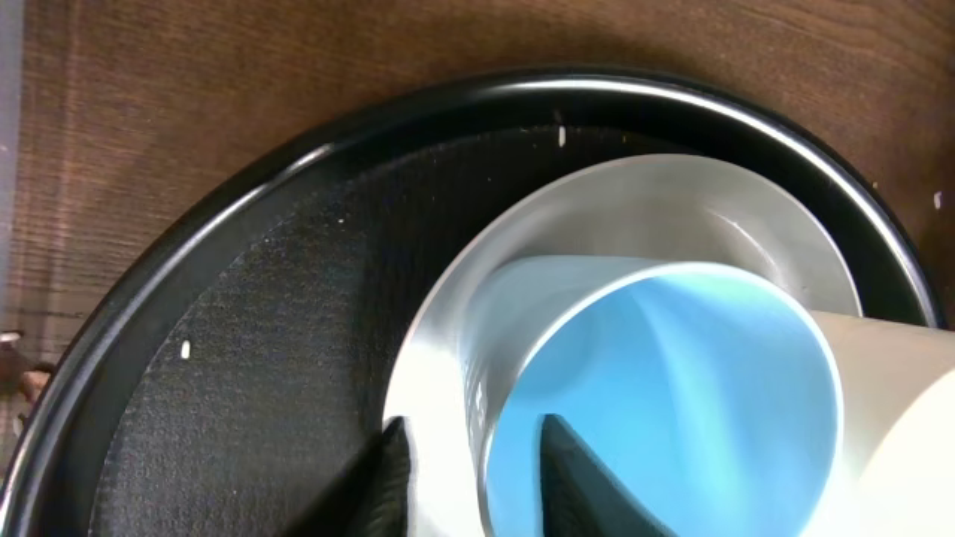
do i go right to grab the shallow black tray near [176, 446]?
No.
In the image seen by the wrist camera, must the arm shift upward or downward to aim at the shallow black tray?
Down.
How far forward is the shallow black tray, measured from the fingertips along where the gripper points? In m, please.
0.044 m.
